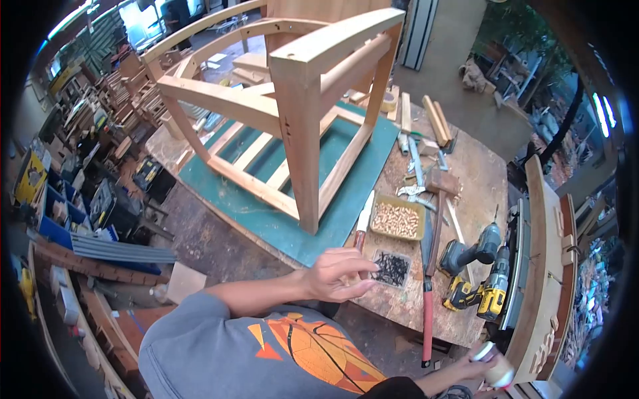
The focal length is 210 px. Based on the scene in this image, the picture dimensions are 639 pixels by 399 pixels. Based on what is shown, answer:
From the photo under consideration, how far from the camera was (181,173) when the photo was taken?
697mm

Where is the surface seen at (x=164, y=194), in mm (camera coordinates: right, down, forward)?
(-1531, -16, 1594)

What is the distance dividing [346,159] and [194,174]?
1.834ft

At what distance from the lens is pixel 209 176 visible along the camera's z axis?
0.658 metres

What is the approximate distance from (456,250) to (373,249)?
0.897 feet

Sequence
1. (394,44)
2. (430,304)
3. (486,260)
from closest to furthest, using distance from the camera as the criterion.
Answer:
(486,260), (394,44), (430,304)

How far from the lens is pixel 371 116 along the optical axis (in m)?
0.625

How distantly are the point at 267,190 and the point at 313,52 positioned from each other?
17.37 inches

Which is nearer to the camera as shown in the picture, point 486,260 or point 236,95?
point 236,95

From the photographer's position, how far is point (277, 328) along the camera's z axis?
219 millimetres

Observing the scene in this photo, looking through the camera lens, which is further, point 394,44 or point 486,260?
point 394,44

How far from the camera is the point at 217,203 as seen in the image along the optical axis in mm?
629

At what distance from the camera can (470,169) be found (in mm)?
762

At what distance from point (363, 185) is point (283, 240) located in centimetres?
31.1

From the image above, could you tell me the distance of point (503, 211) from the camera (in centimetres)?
66.3

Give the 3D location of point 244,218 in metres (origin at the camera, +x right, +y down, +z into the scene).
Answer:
(-0.234, 0.071, 0.607)

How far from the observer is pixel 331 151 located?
0.722 metres

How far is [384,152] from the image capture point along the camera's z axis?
0.742 metres

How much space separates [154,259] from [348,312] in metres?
1.647

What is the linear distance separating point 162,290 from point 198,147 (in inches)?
49.67

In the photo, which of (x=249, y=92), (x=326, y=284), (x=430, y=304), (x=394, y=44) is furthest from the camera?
(x=430, y=304)

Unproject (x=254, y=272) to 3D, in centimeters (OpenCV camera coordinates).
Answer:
(-47.0, 55.9, 136.6)

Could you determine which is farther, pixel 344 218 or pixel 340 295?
pixel 344 218
